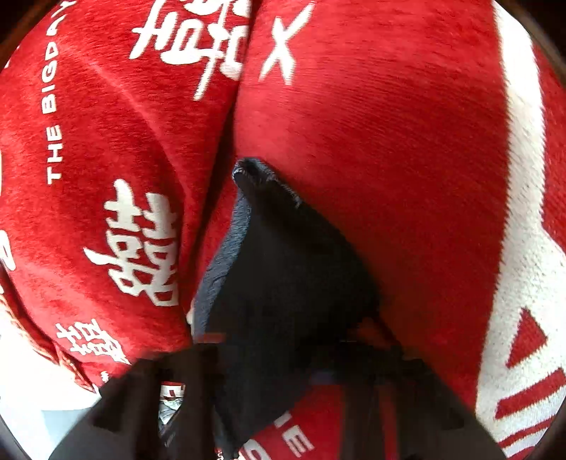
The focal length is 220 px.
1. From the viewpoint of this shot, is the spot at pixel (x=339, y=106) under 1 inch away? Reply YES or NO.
NO
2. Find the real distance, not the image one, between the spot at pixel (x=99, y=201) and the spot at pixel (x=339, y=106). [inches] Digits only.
10.7
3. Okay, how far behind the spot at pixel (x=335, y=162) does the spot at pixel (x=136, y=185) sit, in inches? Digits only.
4.1
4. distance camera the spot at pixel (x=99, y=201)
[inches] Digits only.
7.7
